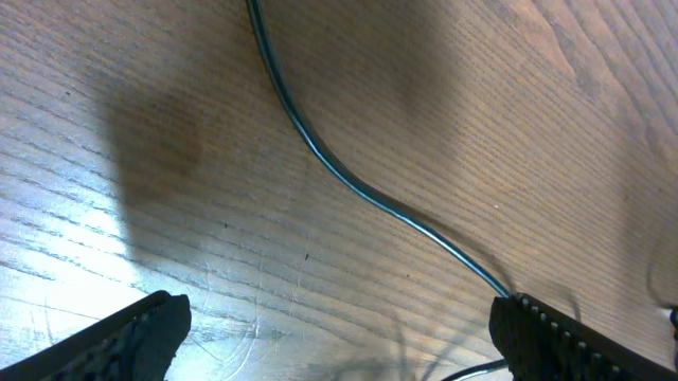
**Question:** Identify the one closer to the camera: the point at <352, 167> or the point at <230, 138>.
**Answer:** the point at <230, 138>

**Question:** Could you work out the distance between the point at <434, 203> and the point at <352, 167>?
**Answer:** 51mm

**Question:** I'm wondering how far the point at <522, 346> is from the point at <402, 295>.
**Answer:** 99mm

**Question:** What's the 3D distance the point at <274, 56> to the point at <314, 29>?
**Answer:** 20mm

**Question:** Work out how far the point at <434, 203> is from the camera's viewpoint.
**Answer:** 177mm

